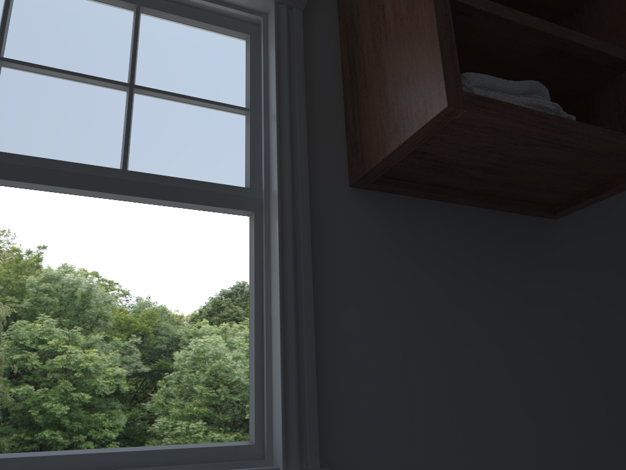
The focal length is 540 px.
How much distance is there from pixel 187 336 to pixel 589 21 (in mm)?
12781

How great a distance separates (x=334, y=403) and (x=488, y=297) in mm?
488

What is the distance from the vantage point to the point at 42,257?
1287 cm

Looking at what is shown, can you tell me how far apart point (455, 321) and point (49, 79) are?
8.26 feet

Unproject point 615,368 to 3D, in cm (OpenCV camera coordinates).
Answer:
(78, 35, 140)

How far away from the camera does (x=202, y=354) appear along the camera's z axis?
13151 millimetres

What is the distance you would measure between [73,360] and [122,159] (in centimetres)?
1257

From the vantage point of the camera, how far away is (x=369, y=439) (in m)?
1.06

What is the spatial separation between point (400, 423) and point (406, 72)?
2.29 ft

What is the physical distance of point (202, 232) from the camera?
47.4 ft

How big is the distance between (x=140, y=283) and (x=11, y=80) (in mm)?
11290

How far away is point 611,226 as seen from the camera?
1583mm

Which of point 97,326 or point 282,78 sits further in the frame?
point 97,326

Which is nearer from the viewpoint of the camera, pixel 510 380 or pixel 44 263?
pixel 510 380

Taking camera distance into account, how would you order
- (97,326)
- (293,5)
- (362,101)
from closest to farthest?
(362,101), (293,5), (97,326)

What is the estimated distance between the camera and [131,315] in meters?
13.1

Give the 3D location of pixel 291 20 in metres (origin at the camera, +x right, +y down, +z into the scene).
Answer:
(-0.05, -0.51, 1.29)

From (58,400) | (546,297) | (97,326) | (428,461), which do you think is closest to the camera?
(428,461)

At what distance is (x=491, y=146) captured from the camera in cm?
111

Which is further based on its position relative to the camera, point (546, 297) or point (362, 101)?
point (546, 297)

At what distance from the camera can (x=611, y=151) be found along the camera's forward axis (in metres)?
1.11

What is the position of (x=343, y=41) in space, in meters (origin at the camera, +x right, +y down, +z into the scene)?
(0.07, -0.48, 1.34)

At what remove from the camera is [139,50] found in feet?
10.0
